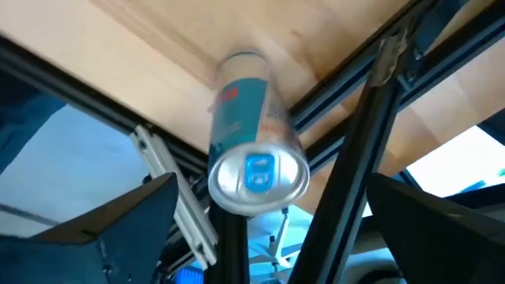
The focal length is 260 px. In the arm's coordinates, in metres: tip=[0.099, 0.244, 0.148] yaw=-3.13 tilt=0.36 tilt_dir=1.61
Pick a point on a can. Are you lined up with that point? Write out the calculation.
Can: pixel (258, 170)
Where the gripper would land: (273, 145)
Gap right in the image: about -0.008 m
Gap up in the image: about -0.012 m
Image right, in the arm's axes = (cos(yaw), sin(yaw)) = (cos(-3.13), sin(-3.13)) = (-1.000, -0.012)
Image up, in the arm's axes = (-sin(yaw), cos(yaw)) = (0.012, -1.000)
Move = gap right * image right + gap up * image up = -0.008 * (-1.000, -0.012) + (-0.012) * (0.012, -1.000) = (0.008, 0.012) m
New position = tip + move = (0.099, 0.244) + (0.008, 0.012) = (0.107, 0.256) m
Length of the move = sqrt(0.008^2 + 0.012^2) = 0.014 m
Lined up (within 0.02 m)? 0.014 < 0.02, so yes
